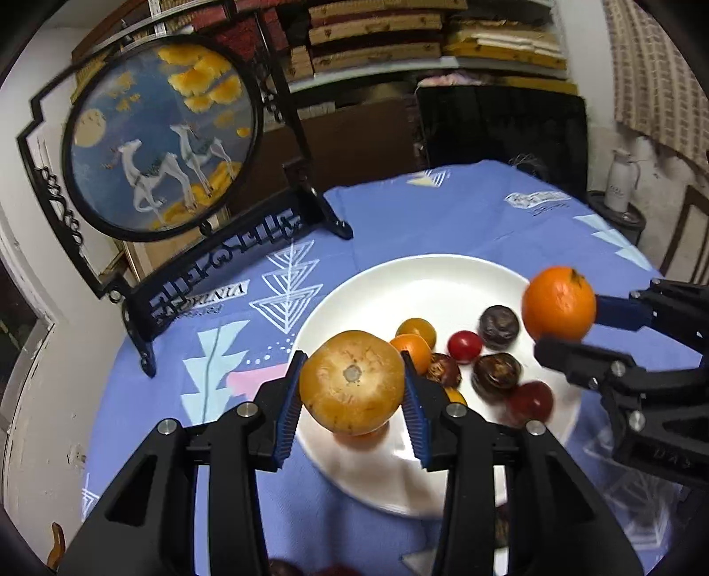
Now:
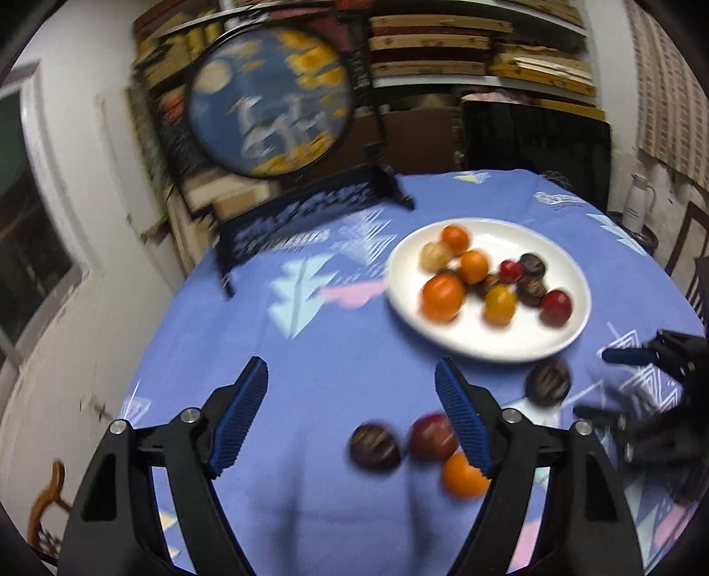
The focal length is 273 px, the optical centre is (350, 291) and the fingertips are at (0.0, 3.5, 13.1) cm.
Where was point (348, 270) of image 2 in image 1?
[260, 347]
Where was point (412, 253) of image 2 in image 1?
[334, 319]
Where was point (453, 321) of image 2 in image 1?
[379, 438]
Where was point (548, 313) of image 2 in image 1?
[519, 416]
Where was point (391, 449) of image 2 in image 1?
out of view
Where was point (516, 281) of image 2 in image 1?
[474, 361]
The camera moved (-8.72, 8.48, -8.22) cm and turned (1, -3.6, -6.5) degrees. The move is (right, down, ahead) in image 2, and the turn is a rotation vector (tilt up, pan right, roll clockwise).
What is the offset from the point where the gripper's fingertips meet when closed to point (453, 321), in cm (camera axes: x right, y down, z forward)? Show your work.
Same point in image 1: (379, 438)
Lens distortion: too large to triangulate
Depth ≈ 27.1 cm
Right of the camera ≈ 10.8 cm
Down from the camera ≈ 3.1 cm
Offset = (right, down, depth) − fingertips = (10.8, 3.1, 27.1) − (0.0, 3.5, 13.1) = (10.8, -0.4, 14.0) cm
Between the fingers? no
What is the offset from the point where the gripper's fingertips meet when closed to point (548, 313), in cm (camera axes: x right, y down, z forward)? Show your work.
Same point in image 1: (519, 416)
Lens distortion: too large to triangulate
Depth ≈ 22.8 cm
Right of the camera ≈ 20.5 cm
Down from the camera ≈ 2.2 cm
Offset = (right, down, depth) − fingertips = (20.5, 2.2, 22.8) − (0.0, 3.5, 13.1) = (20.5, -1.3, 9.7) cm
Between the fingers? no
